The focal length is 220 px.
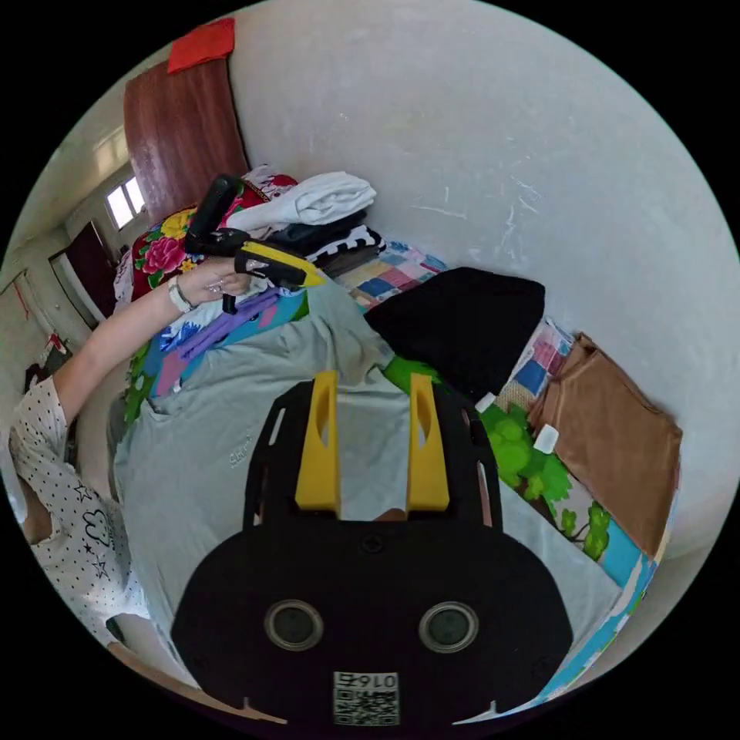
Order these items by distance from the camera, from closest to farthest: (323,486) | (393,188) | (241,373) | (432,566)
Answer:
1. (432,566)
2. (323,486)
3. (241,373)
4. (393,188)

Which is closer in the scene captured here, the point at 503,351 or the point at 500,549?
the point at 500,549

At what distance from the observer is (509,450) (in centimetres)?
32.5

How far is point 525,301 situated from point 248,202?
126.3 centimetres

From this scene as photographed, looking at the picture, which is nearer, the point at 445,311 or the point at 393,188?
the point at 445,311

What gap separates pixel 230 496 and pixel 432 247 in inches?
36.66

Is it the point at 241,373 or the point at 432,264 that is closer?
the point at 241,373

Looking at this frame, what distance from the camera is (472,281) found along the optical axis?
1.724 ft

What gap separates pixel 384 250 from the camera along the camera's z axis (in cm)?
81.4

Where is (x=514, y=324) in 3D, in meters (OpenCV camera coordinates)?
(0.284, -0.104, 0.373)

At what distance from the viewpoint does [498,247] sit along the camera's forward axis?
0.52m

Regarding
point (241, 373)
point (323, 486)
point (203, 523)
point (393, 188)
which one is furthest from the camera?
point (393, 188)

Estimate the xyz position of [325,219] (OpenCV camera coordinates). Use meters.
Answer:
(-0.137, -0.455, 0.528)

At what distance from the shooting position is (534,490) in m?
0.28

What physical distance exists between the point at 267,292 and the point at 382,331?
42.5cm

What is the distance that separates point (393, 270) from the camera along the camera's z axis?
0.71 metres

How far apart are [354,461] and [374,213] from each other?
0.94 m

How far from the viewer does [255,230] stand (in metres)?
0.58

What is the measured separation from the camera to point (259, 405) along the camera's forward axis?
42.4 cm

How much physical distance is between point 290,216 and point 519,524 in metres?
0.81

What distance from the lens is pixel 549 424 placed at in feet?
1.08

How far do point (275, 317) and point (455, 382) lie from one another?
0.54 meters

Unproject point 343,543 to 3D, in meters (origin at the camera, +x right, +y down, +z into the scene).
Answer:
(-0.007, 0.042, 0.045)
